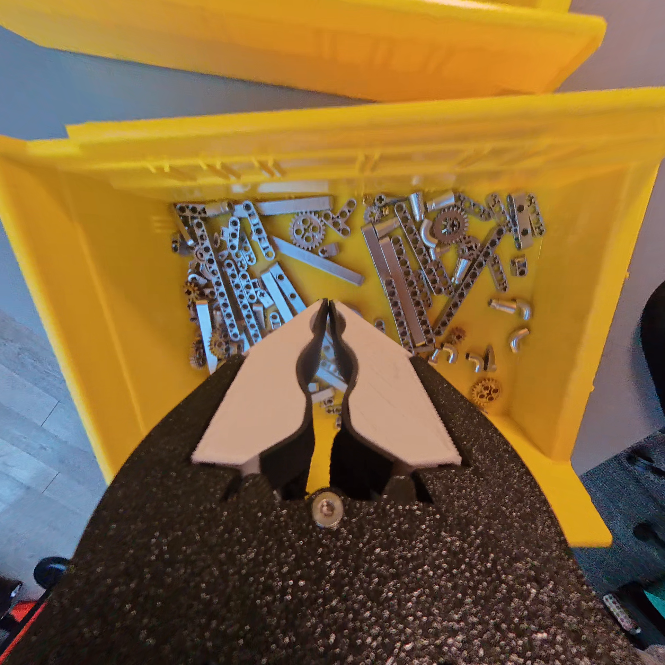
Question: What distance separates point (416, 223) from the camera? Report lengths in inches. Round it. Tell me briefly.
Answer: The distance from the camera to point (416, 223) is 8 in.

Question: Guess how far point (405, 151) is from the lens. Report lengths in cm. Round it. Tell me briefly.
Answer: Point (405, 151) is at a depth of 12 cm.

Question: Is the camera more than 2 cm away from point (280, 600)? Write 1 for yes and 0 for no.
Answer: 1

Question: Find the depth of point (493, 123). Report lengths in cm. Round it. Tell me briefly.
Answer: The depth of point (493, 123) is 10 cm.

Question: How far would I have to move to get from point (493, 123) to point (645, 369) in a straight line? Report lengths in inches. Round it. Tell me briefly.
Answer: The vector from point (493, 123) to point (645, 369) has a length of 10 in.

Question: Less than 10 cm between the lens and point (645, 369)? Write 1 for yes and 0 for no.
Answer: 0

